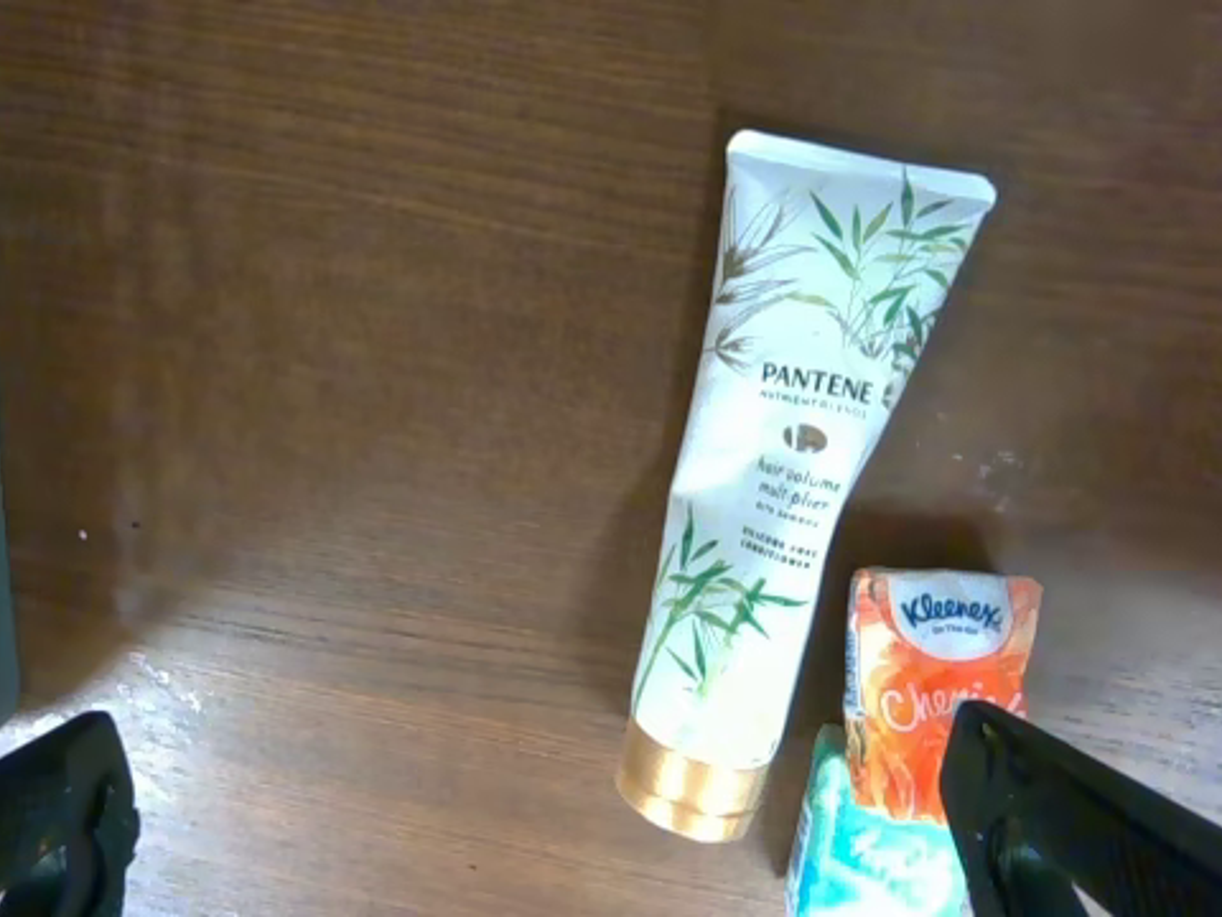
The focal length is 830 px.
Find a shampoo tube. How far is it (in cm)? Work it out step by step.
Pixel: (795, 485)
Edges: (732, 840), (864, 157)
Size in the image = √((864 − 732)² + (840 − 157)²) = 696 px
Real size ≈ 21.3 cm
Depth = focal length × real size / size in the image = 830 × 21.3 / 696 = 25.4 cm
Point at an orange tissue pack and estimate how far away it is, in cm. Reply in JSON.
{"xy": [945, 673], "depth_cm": 25.0}
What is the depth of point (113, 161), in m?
0.278
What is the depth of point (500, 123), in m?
0.259
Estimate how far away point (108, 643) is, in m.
0.327
